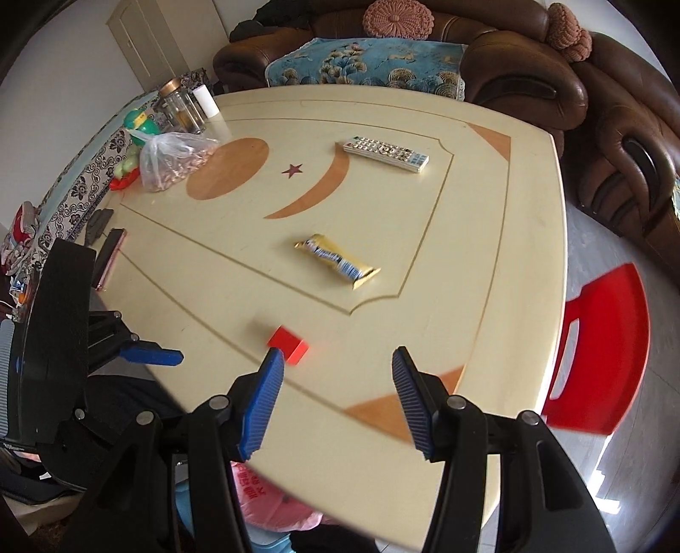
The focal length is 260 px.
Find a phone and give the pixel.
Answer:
[108, 255]

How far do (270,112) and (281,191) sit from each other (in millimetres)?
344

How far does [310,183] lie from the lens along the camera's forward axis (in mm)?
396

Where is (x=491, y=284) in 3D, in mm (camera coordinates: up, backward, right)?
(3, -275, 185)

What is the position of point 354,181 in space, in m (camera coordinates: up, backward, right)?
(0.164, -0.381, 0.028)

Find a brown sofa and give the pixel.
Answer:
(510, 64)

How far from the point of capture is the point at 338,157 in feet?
1.356

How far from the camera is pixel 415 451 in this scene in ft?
0.720

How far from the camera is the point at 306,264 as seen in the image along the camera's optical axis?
13.11 inches

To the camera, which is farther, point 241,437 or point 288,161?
point 288,161

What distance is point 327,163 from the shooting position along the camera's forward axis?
41.1 centimetres

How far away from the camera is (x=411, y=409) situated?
0.087 meters

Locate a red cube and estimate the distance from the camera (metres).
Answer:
(289, 345), 0.260 metres

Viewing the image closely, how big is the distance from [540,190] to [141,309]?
71.0 cm

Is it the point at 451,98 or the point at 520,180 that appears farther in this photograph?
the point at 451,98

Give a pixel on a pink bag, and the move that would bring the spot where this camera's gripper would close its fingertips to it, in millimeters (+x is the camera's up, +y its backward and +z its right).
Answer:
(272, 501), offset (-465, -316, -152)

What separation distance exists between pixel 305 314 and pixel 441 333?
157mm

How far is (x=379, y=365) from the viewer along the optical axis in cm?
26.5

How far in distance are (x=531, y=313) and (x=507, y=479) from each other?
0.890 ft

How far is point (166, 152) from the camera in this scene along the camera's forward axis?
0.432 metres

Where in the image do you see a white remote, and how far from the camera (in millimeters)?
(386, 153), 371 millimeters

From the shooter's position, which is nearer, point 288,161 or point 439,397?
point 439,397

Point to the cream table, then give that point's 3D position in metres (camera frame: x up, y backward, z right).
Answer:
(488,255), at (0.041, -0.291, 0.193)
